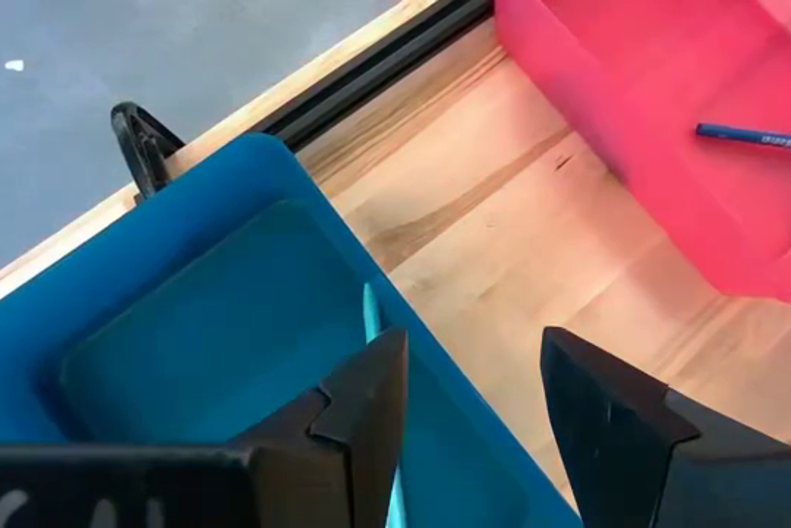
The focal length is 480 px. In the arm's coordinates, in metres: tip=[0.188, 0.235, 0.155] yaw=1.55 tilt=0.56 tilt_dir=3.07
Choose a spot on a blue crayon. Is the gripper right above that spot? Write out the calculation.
Blue crayon: at (715, 131)
Going straight down, the gripper lands at: (456, 360)
Error right in the picture ≈ 0.173 m
Error up in the picture ≈ 0.146 m
Picture right, in the arm's axes = (cos(yaw), sin(yaw)) = (cos(1.55), sin(1.55)) = (0.021, 1.000)
Picture up, in the arm's axes = (-sin(yaw), cos(yaw)) = (-1.000, 0.021)
Move = error right × picture right + error up × picture up = 0.173 × (0.021, 1.000) + 0.146 × (-1.000, 0.021) = (-0.142, 0.176) m
Target = tip + move = (0.188, 0.235) + (-0.142, 0.176) = (0.046, 0.411) m
Length of the move = √((-0.142)² + 0.176²) = 0.226 m
Lined up (within 0.02 m)? 0.226 ≥ 0.02, so no
